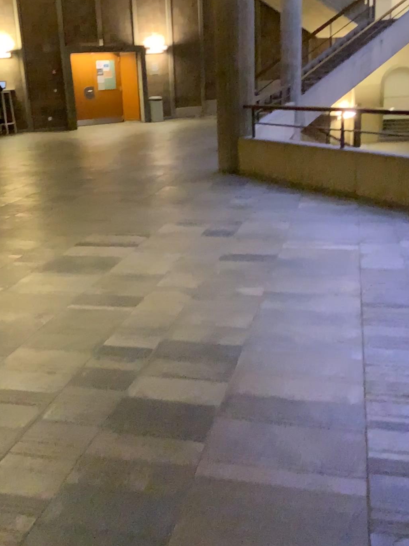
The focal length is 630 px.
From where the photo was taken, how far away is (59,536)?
2.03 metres

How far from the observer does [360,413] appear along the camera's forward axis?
273cm

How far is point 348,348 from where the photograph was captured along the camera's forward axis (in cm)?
334

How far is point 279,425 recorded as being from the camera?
2645 mm

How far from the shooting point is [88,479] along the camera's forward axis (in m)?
2.32

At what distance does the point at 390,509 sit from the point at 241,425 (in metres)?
0.69

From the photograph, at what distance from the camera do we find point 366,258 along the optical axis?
4747mm

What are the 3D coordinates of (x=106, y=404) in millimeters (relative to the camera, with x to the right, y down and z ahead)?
(-435, 585, 2826)

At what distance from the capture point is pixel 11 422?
269 centimetres

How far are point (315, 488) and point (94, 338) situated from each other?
1.65 meters

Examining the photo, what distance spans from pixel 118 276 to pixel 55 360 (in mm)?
1370

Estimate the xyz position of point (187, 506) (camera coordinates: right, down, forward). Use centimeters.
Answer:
(-6, 79, 218)

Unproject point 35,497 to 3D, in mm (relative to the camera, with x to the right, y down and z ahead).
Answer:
(-590, 780, 2219)

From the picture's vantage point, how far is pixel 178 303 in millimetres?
4027

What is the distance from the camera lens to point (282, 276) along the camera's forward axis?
4448 mm
